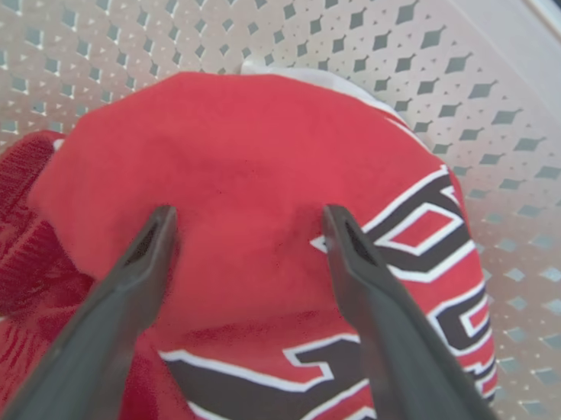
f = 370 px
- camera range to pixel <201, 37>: 17 cm
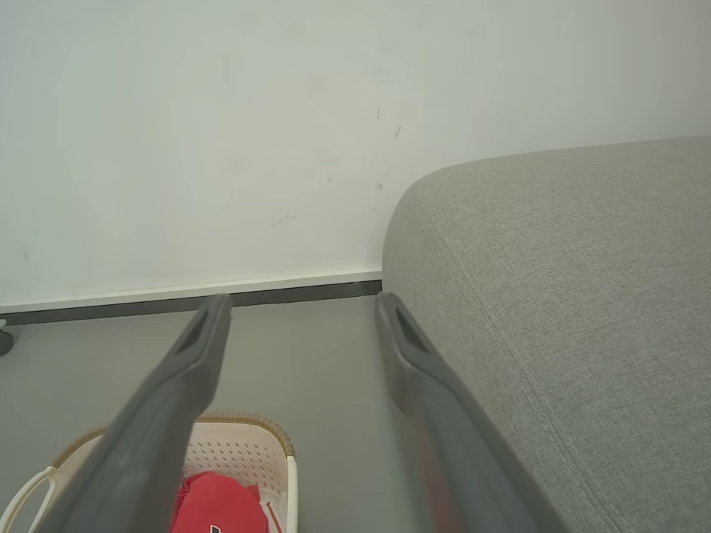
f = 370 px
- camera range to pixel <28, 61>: 52 cm
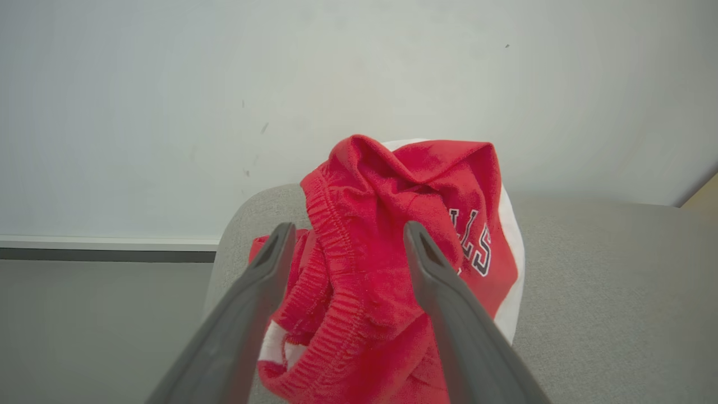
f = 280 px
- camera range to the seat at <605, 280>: 28 cm
